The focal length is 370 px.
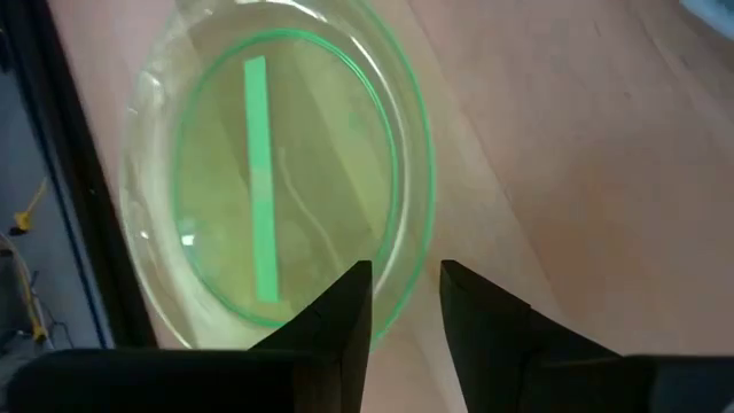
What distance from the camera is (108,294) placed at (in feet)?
0.608

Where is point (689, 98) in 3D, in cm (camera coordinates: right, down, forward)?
(7.5, -2.6, 8.6)

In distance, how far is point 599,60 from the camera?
0.094 m

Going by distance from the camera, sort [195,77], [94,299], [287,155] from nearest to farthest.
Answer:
[287,155] < [195,77] < [94,299]

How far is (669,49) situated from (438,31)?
58mm

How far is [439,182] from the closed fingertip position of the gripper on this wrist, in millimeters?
30

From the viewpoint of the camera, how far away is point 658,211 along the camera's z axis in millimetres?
90

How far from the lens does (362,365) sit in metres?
0.082

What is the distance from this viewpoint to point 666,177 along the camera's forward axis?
0.089 m

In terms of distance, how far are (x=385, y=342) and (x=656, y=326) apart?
3.07 inches

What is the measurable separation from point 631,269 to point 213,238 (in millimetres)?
155

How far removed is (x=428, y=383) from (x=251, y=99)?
0.411 feet

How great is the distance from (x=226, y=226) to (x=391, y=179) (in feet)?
0.268

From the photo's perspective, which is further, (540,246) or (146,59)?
(146,59)

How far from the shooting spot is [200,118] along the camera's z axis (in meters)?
0.164

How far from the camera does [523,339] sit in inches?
2.42

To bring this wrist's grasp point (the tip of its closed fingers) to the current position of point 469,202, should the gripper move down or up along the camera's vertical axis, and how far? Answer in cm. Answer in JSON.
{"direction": "up", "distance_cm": 2.1}

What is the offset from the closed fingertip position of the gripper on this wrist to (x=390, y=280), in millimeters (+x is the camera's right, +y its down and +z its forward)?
(-3, 5, 17)

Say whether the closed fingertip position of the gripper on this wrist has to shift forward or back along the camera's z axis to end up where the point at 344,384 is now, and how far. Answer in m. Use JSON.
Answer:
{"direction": "back", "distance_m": 0.050}

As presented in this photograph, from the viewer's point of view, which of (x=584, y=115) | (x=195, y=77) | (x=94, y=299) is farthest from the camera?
(x=94, y=299)

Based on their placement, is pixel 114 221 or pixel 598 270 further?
pixel 114 221

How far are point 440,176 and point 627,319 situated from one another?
63 mm

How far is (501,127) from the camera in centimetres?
10.6

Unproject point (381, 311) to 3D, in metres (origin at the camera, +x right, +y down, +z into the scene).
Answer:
(0.004, 0.035, 0.129)

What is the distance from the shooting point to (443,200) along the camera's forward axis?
11.6 cm

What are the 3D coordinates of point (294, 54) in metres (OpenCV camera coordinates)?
(-0.028, -0.058, 0.138)

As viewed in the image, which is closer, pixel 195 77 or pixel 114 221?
pixel 195 77
